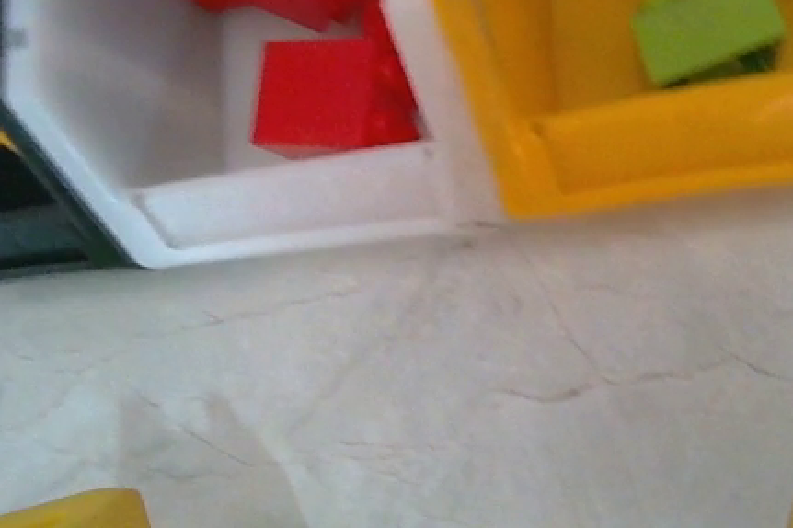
1. In the photo, is the orange-yellow bin at pixel (740, 129) further right or further left than the white bin at pixel (300, 201)?
right
2. Considering only down and up in the image, which one backs the gripper off from the orange-yellow bin at pixel (740, 129)?
down
3. Suppose the gripper extends 10 cm forward. Do the fingertips end up short of the point level with the orange-yellow bin at pixel (740, 129)? True or false?
false
